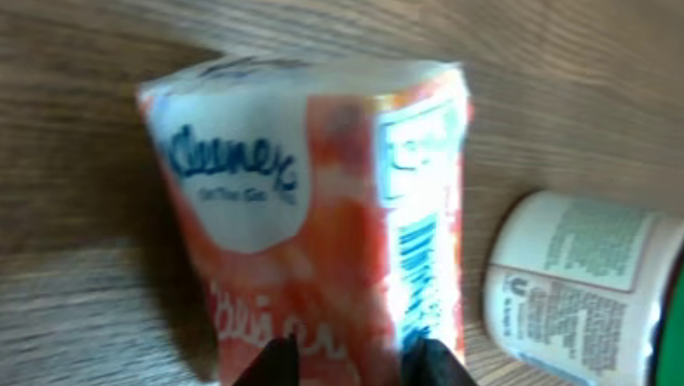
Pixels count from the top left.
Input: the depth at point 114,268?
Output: approximately 11.0 cm
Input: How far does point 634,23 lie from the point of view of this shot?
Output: approximately 27.3 cm
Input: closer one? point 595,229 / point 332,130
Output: point 332,130
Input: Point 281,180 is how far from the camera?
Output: approximately 8.4 cm
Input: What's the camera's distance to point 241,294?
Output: approximately 10.2 cm
